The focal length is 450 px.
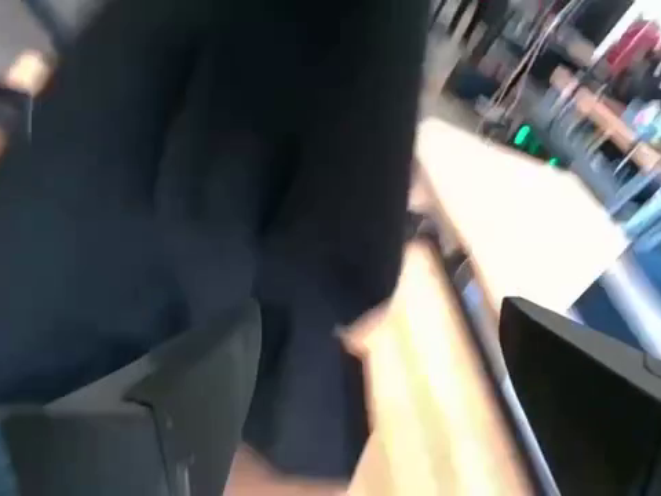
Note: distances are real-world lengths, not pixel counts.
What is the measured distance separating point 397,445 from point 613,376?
487 mm

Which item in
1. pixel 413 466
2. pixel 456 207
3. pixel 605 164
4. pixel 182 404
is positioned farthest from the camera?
pixel 605 164

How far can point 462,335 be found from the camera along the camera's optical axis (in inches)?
27.09

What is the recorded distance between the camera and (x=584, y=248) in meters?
1.12

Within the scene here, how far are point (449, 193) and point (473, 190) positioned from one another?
97mm

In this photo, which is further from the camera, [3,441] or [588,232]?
[588,232]

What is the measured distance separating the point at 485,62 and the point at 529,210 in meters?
3.29

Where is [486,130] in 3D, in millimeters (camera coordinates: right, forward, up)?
(1322, 3734, 994)

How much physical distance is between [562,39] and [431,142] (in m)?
3.32

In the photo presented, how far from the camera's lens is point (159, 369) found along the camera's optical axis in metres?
0.07

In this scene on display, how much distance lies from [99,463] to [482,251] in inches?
35.07

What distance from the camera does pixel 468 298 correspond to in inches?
29.76

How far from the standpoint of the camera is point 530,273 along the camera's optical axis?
2.946 feet

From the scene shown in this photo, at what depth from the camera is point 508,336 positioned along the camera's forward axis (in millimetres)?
99

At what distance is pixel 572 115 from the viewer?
10.852 feet

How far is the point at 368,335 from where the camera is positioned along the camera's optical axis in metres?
0.60

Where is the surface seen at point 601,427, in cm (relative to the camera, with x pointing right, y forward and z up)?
(4.3, 7.0, -2.9)

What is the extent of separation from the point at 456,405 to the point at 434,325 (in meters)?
0.13

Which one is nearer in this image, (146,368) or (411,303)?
(146,368)

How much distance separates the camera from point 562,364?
79 millimetres

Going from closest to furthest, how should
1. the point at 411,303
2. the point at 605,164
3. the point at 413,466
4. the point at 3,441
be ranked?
the point at 3,441 < the point at 413,466 < the point at 411,303 < the point at 605,164

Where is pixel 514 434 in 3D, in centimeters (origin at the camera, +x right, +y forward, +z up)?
(24.7, 59.3, -25.1)

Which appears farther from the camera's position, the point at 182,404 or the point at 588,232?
the point at 588,232
